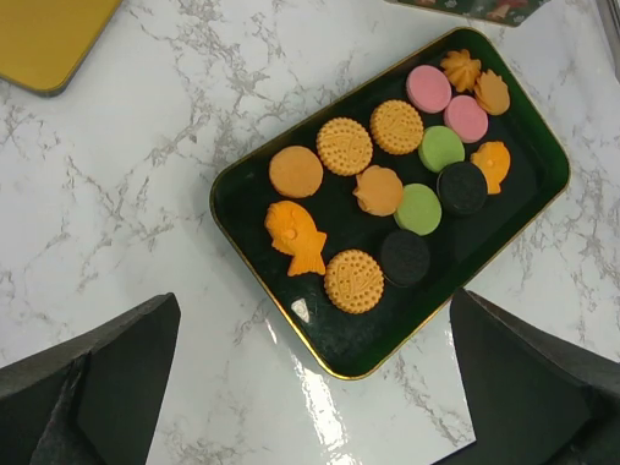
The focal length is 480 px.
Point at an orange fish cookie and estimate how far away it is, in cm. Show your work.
Pixel: (290, 224)
Edge pixels: (294, 203), (297, 274)
Size in the image = √((297 − 294)² + (274 − 203)²) = 71 px
Real size ≈ 5.2 cm
Depth = focal length × real size / size in the image = 480 × 5.2 / 71 = 35.2 cm
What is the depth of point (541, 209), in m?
0.432
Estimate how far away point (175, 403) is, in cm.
32.3
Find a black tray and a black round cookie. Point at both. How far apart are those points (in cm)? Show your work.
Black tray: pixel (350, 345), depth ≈ 36.8 cm
Black round cookie: pixel (404, 255), depth ≈ 38.3 cm
Gap across the image ≈ 8.2 cm
Depth gap = 38.3 − 36.8 = 1.5 cm
Total distance = √(gap across the image² + depth gap²) = √(8.2² + 1.5²) = 8.3 cm
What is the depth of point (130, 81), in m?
0.352
